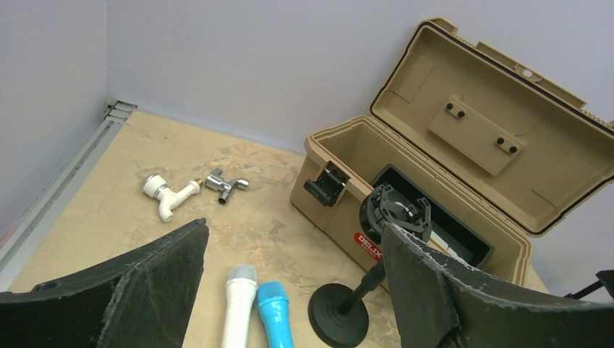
On the horizontal axis of the image, the gripper is positioned relative to the blue microphone on the right.
As the camera sees it, getting the black round-base stand at column 337, row 309 to the blue microphone at column 271, row 296 takes a move of 10 cm to the left, 4 cm up and 5 cm back.
